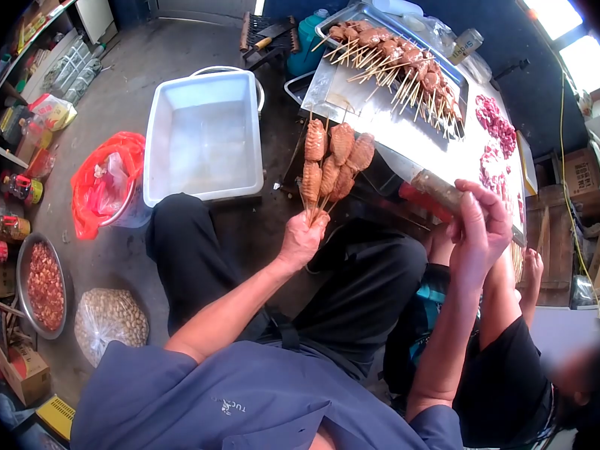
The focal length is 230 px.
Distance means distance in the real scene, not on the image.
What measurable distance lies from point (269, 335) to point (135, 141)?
2.176ft

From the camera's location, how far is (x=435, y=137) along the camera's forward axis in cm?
41.8

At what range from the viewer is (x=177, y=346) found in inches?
10.16

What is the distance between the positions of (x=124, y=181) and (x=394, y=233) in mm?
698

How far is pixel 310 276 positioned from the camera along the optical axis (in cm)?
82.3

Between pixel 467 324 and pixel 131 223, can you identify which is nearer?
pixel 467 324

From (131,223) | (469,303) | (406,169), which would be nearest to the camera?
(469,303)

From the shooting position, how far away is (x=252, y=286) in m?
0.352

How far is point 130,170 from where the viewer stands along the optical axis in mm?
499

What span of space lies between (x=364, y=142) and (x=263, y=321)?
390mm

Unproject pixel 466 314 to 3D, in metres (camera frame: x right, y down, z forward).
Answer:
(0.208, 0.110, 0.215)

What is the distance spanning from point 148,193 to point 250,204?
1.346 feet

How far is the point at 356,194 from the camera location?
0.901 metres

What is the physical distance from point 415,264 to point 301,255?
8.35 inches

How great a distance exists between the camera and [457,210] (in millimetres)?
220

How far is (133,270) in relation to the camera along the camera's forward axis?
66.9cm

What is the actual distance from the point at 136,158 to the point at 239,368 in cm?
61.0

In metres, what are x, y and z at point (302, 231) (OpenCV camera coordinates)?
(0.004, 0.011, 0.390)

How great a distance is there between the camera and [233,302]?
0.331 meters

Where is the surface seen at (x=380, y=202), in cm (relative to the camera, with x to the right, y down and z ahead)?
(32.1, -9.0, 88.3)

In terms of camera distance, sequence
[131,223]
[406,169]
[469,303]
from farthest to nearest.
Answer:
1. [131,223]
2. [406,169]
3. [469,303]

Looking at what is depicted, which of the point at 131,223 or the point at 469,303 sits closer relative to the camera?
the point at 469,303

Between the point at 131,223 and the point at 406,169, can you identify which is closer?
the point at 406,169
